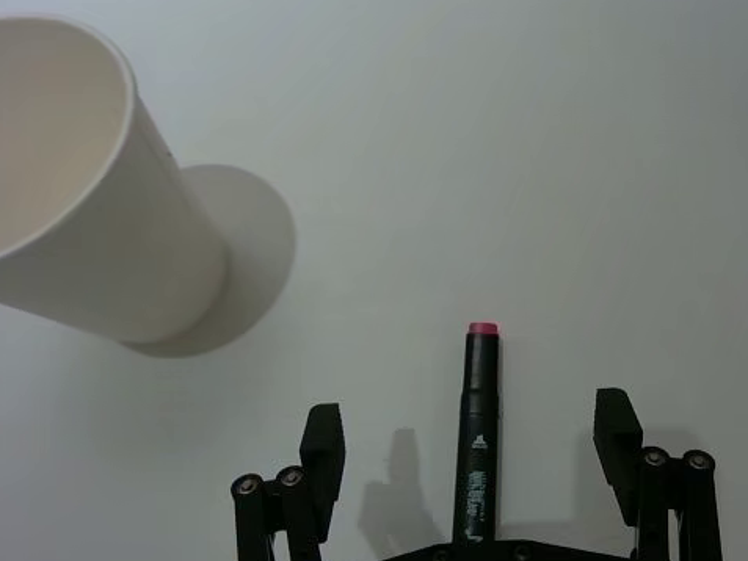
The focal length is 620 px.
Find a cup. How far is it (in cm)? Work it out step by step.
Pixel: (47, 76)
Endpoints: (91, 30), (91, 331)
Size in pixels = 331 - 30 = 301 px
Real size ~ 10.5 cm
Distance = focal length * real size / size in pixels = 620 * 10.5 / 301 = 21.6 cm
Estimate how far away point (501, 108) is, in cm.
32.0
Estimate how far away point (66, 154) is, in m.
0.223
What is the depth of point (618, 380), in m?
0.262
